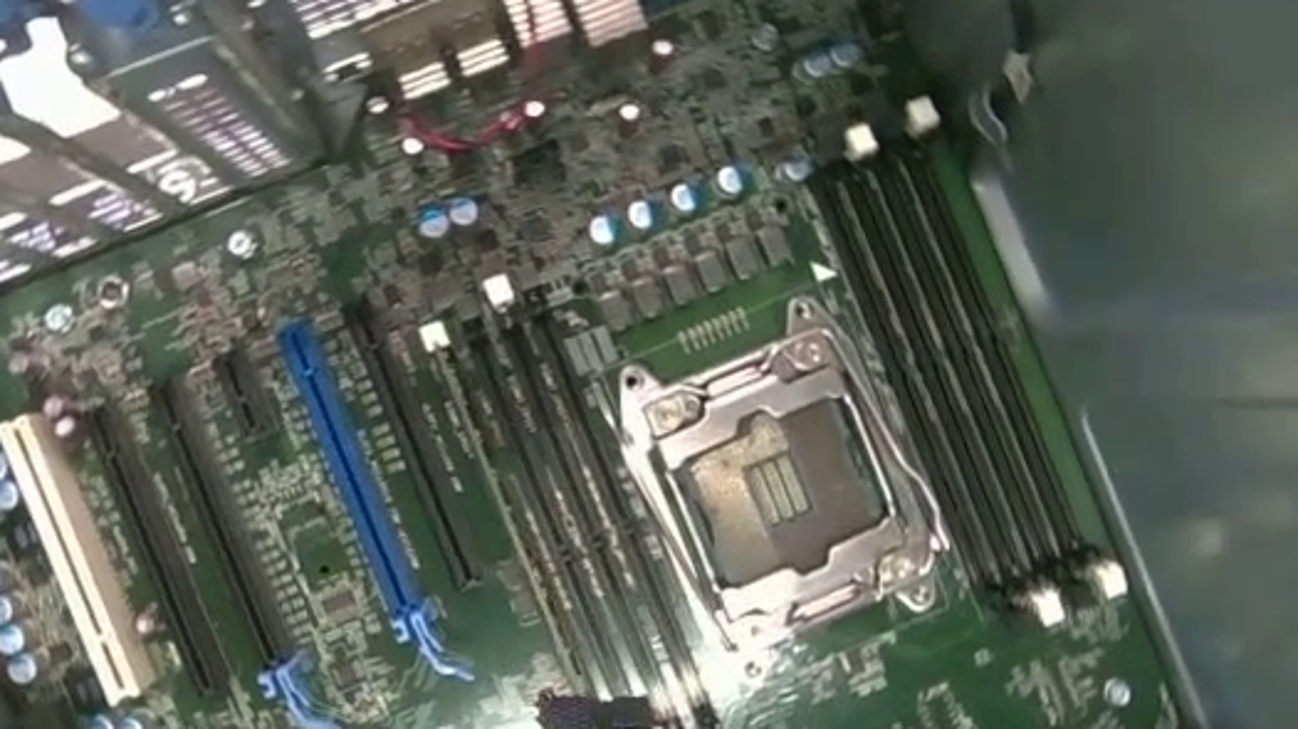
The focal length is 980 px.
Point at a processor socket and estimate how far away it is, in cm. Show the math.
Location: (787, 495)
Endpoints: (725, 364), (844, 612)
Apparent size = sqrt((844 - 725)^2 + (612 - 364)^2) = 275 px
True size: about 8.4 cm
Depth = focal length * true size / apparent size = 980 * 8.4 / 275 = 29.9 cm
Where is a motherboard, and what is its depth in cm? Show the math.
Location: (644, 396)
Endpoints: (73, 721), (1025, 338)
Apparent size = sqrt((1025 - 73)^2 + (721 - 338)^2) = 1026 px
True size: about 31.5 cm
Depth = focal length * true size / apparent size = 980 * 31.5 / 1026 = 30.1 cm
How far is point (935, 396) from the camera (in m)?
0.302
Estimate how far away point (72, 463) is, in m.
0.291
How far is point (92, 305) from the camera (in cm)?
29.5
